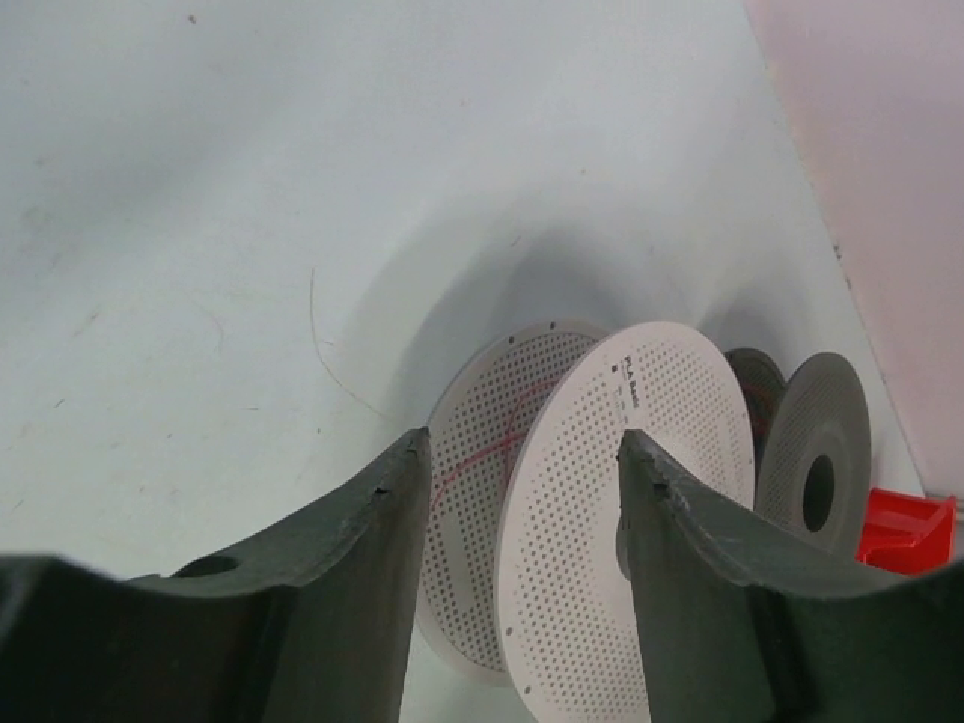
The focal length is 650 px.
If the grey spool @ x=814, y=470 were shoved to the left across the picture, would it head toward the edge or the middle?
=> The middle
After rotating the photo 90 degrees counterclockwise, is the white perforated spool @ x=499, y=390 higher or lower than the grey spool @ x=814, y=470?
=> Lower
